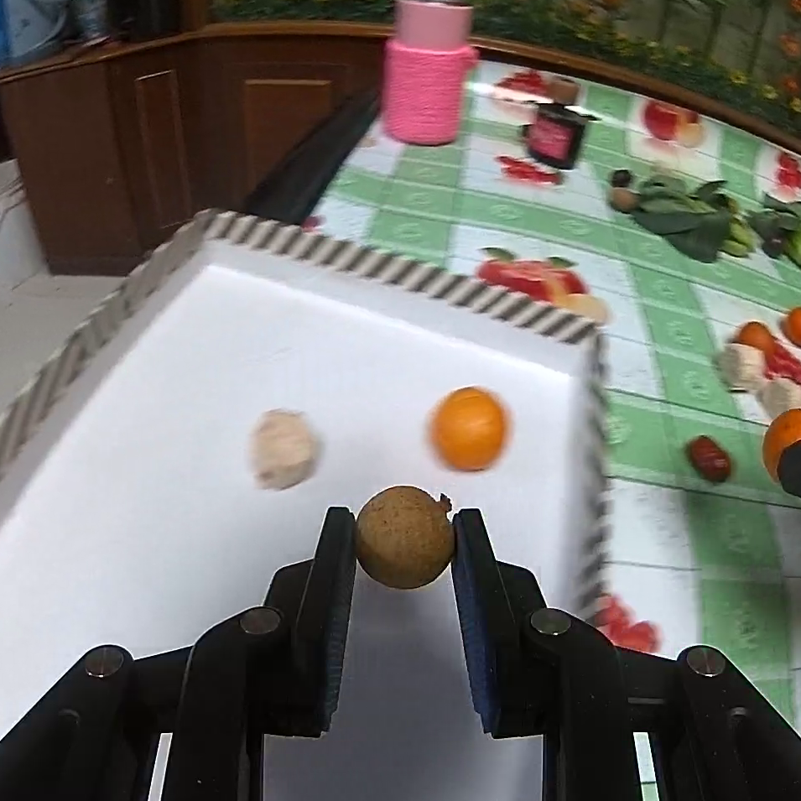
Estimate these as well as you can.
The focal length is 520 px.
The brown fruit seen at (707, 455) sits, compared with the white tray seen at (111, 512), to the right in the photo.
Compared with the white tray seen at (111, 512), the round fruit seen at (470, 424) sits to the right in the photo.
